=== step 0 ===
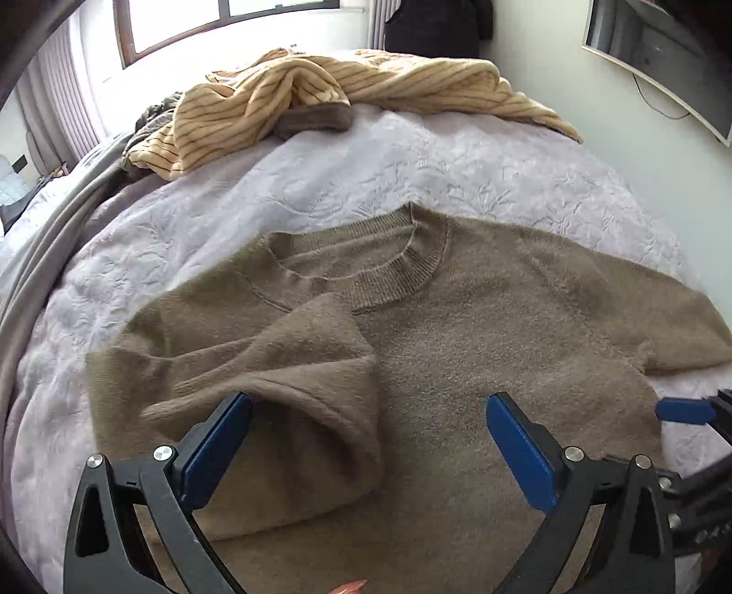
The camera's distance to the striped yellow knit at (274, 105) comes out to 14.2 in.
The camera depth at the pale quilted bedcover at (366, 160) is 12.7 in.
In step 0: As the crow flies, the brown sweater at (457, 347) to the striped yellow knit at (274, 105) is 18.0 in.
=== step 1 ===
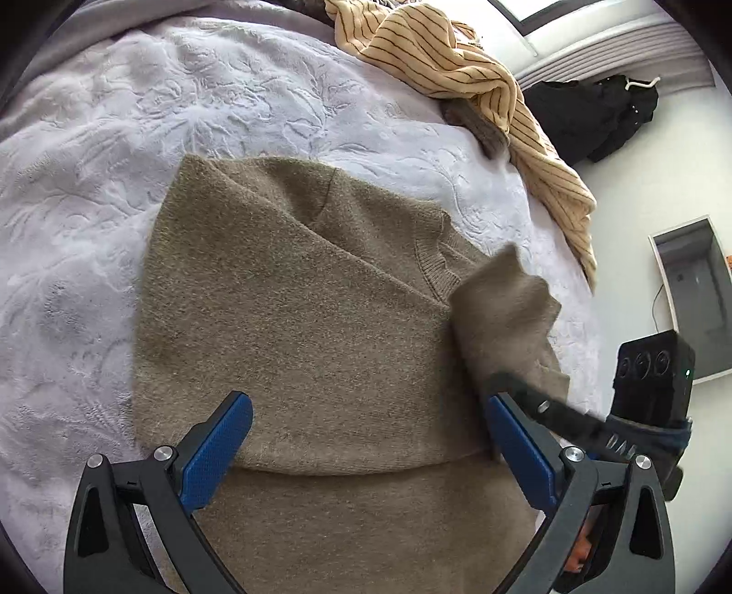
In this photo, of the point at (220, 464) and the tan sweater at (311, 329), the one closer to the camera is the point at (220, 464).
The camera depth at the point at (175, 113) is 5.8 in.
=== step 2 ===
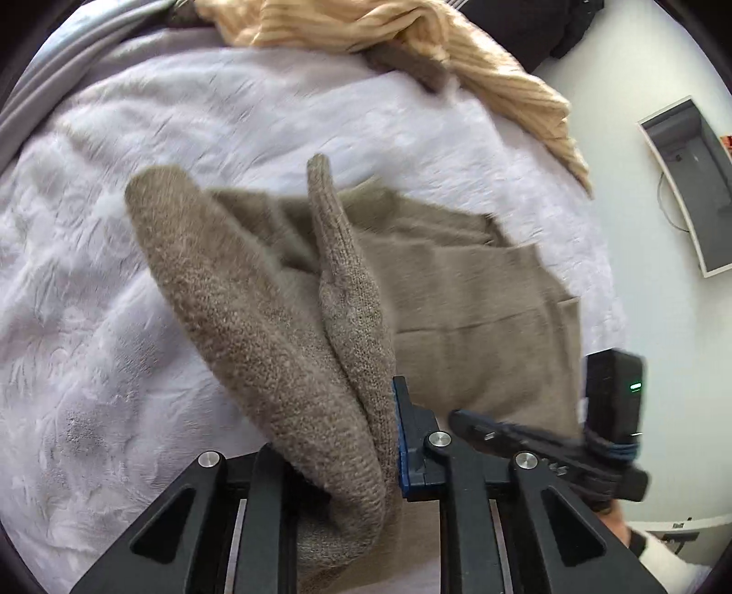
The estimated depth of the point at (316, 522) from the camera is 2.6 in.
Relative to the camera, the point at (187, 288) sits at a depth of 2.3 in.
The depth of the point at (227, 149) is 8.1 in.
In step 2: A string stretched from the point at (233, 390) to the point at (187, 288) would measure 1.1 in.
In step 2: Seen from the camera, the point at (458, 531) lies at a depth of 1.7 in.
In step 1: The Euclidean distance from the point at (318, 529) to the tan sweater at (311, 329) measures 5.2 in.
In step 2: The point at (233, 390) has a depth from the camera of 2.5 in.
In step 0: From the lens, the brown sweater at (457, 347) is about 8.0 in away.
